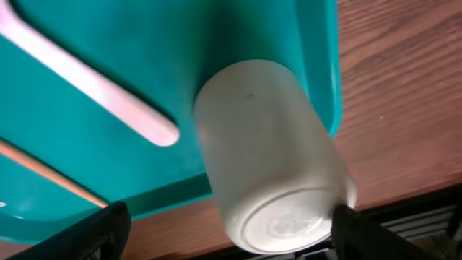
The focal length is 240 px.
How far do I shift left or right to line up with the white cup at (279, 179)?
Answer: 1.9 cm to the right
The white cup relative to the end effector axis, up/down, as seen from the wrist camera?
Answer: 1.8 cm up
